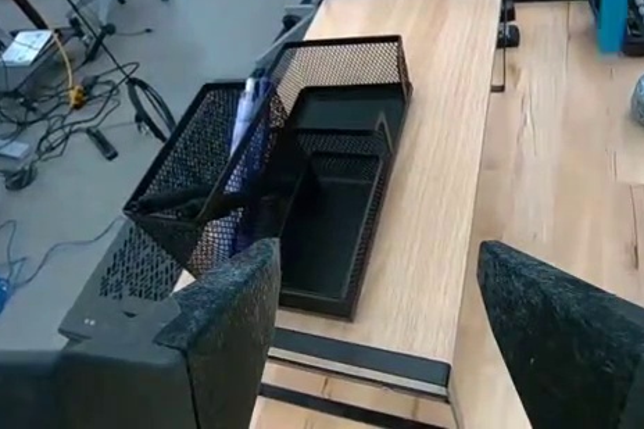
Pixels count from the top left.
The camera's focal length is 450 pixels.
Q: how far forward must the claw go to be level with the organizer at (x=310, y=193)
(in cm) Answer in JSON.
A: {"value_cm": 20.4}
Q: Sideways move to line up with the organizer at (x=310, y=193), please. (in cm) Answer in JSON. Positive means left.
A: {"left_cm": 3.4}
